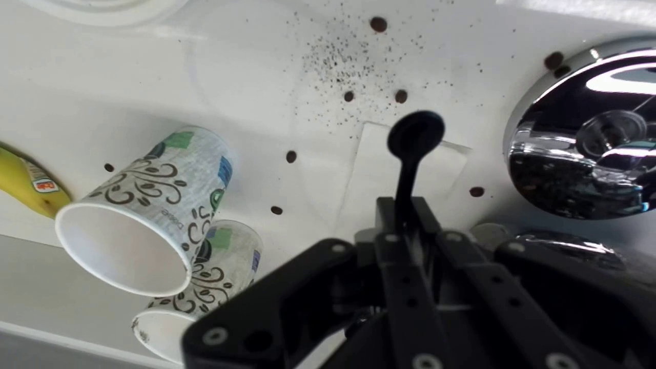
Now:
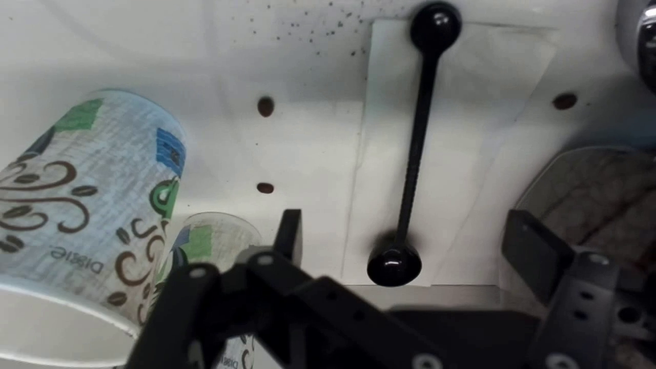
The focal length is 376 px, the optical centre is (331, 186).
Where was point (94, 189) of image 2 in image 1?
[185, 184]
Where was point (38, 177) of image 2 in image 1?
[158, 170]
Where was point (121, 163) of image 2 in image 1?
[200, 172]
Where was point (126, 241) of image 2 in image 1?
[195, 217]
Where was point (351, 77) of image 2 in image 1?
[347, 150]
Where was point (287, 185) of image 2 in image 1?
[292, 211]
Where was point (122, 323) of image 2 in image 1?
[186, 260]
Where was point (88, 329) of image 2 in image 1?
[149, 270]
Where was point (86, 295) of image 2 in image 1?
[174, 238]
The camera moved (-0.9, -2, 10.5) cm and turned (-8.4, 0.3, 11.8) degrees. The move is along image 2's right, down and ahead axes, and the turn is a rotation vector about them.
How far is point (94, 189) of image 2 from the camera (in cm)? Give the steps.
Same point in image 1: (185, 184)
Lens distortion: small
Corrected for the turn = (185, 184) rotated by (8.4, -0.3, -11.8) degrees = (179, 159)
Disparity in x = 179 - 94 = 85 px
Pixels from centre = 179 - 331 = -152 px
Depth = (focal length × move right - pixels from centre × move ahead) / disparity = (376 × (-0.9) - (-152) × 10.5) / 85 = (-338.4 - (-1596)) / 85 = 1257.6 / 85 = 14.8 cm
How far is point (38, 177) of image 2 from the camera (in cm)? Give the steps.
Same point in image 1: (158, 170)
Lens distortion: small
Corrected for the turn = (158, 170) rotated by (8.4, -0.3, -11.8) degrees = (149, 151)
Disparity in x = 149 - 38 = 111 px
Pixels from centre = 149 - 331 = -182 px
Depth = (focal length × move right - pixels from centre × move ahead) / disparity = (376 × (-0.9) - (-182) × 10.5) / 111 = (-338.4 - (-1911)) / 111 = 1572.6 / 111 = 14.2 cm
